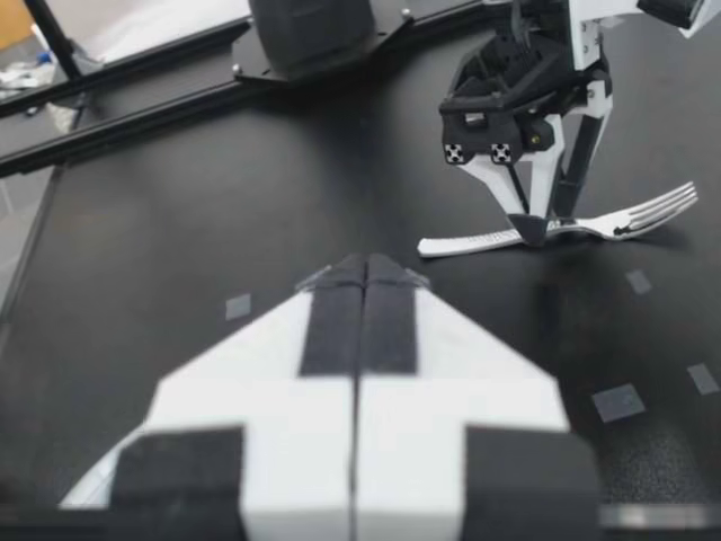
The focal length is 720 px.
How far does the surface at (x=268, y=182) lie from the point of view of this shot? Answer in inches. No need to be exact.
25 inches.

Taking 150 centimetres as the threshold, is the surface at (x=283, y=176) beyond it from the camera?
No.

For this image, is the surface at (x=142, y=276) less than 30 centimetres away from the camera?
No.

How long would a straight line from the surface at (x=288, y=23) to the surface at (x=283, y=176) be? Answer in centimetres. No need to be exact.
18 centimetres.

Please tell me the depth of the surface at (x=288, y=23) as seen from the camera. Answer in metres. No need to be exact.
0.72 metres.

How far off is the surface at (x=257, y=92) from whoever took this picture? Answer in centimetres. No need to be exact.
77 centimetres.

